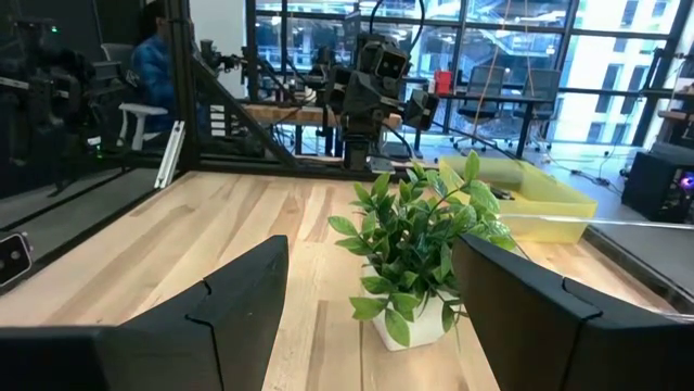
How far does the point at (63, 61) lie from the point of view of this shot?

It's about 0.662 meters away.

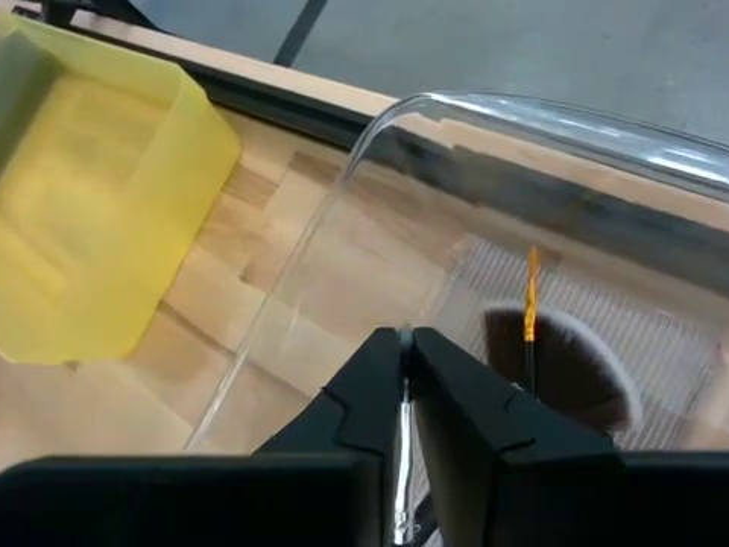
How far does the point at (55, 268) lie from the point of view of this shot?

It's about 0.366 meters away.

